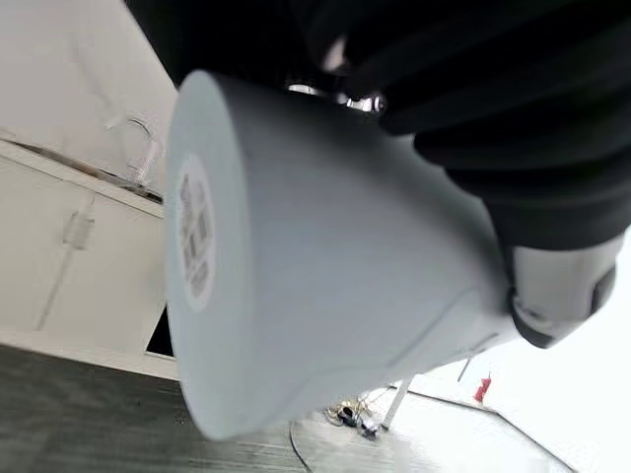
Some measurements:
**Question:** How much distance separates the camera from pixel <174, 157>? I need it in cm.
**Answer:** 8.9 cm

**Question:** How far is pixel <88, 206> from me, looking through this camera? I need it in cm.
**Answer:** 118.1 cm

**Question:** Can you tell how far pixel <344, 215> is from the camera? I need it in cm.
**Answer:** 6.1 cm

